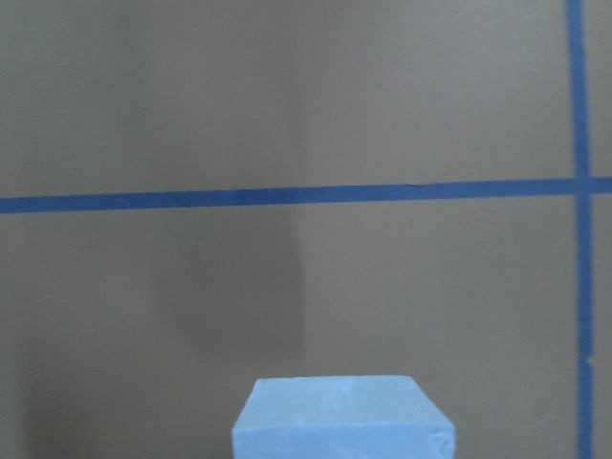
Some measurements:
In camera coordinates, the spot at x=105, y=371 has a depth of 27.8 cm.
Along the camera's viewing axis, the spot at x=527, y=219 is 27.0 cm out.
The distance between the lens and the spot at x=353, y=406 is 15.4 cm.
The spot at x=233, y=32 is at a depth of 28.1 cm.
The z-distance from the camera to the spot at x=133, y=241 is 28.0 cm.
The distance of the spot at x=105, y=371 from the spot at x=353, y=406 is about 19.0 cm.
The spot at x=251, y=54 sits 28.0 cm from the camera.
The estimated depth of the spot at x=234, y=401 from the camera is 27.4 cm.
